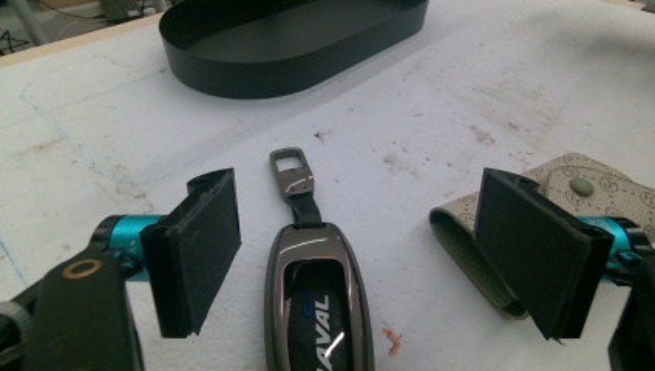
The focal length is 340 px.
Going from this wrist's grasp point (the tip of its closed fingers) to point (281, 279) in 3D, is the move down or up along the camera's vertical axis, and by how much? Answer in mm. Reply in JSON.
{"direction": "down", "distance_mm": 30}

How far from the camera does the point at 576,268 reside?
0.066m

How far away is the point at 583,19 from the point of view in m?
0.413

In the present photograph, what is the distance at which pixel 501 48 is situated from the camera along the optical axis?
0.345m

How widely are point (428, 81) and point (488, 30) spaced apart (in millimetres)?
154

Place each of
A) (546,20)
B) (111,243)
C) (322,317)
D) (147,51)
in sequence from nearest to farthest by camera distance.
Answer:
1. (111,243)
2. (322,317)
3. (147,51)
4. (546,20)

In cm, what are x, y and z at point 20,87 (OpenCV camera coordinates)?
(-23.8, -7.6, 25.8)

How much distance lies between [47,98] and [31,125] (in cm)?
3.5

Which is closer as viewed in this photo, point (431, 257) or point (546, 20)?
point (431, 257)

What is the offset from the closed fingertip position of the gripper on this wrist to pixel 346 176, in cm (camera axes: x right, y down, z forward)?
(0.2, -1.3, 9.2)

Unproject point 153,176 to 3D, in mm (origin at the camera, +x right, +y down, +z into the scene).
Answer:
(-104, -5, 199)

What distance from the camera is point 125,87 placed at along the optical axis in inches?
10.39

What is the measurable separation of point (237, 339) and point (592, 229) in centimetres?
12.8

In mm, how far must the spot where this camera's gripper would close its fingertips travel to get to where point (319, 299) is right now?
43

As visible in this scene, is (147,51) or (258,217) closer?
(258,217)

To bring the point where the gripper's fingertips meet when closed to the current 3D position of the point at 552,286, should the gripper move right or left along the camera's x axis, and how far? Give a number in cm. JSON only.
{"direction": "right", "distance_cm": 3.9}

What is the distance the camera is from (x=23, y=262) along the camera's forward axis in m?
0.158

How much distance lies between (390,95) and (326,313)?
0.645 ft

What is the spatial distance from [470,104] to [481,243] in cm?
20.5

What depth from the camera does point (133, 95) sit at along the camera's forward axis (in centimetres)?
25.6

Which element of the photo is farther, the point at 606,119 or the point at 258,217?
the point at 606,119

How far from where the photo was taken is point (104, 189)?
0.190m

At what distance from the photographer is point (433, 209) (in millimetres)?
173

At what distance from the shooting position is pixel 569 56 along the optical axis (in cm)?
33.8

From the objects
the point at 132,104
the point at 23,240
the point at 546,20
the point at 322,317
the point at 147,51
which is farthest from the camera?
the point at 546,20

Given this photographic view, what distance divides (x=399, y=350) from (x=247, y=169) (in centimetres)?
13.0

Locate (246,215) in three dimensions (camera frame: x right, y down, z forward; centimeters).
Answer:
(-4.4, 1.6, 18.2)
